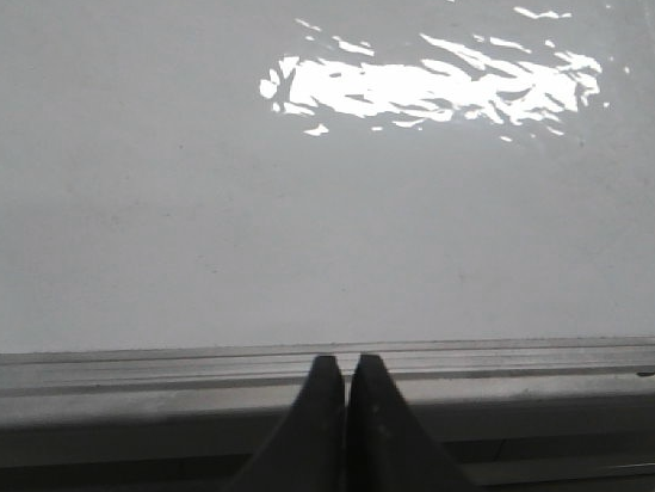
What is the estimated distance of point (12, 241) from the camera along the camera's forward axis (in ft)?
0.553

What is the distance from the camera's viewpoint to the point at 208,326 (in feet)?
0.561

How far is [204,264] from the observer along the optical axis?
174 mm

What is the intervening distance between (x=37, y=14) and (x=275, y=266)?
10.4cm

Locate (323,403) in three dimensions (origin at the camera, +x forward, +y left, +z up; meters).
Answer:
(0.092, 0.001, -0.024)

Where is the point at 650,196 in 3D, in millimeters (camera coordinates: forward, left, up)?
(196, -109, 17)

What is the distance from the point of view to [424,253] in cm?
18.3

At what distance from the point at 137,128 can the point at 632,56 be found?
0.554ft

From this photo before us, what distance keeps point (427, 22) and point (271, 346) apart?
118 mm

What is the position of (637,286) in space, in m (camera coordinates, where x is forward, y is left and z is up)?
(0.190, -0.101, -0.013)

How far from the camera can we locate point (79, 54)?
0.180 metres

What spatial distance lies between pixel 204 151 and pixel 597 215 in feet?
0.421

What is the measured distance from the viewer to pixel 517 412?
0.170 meters

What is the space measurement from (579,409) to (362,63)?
126 mm

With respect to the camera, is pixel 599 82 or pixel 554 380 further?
pixel 599 82

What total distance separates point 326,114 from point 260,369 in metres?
0.081

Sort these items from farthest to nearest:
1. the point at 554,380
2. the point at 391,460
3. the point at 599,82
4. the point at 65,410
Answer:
the point at 599,82 → the point at 554,380 → the point at 65,410 → the point at 391,460

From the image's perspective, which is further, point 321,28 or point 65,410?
point 321,28

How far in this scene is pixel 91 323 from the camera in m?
0.167

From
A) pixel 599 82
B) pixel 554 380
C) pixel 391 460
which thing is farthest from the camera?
pixel 599 82

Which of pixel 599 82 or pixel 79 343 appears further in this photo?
pixel 599 82

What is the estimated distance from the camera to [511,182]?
190mm

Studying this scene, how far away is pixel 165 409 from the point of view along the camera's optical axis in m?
0.161
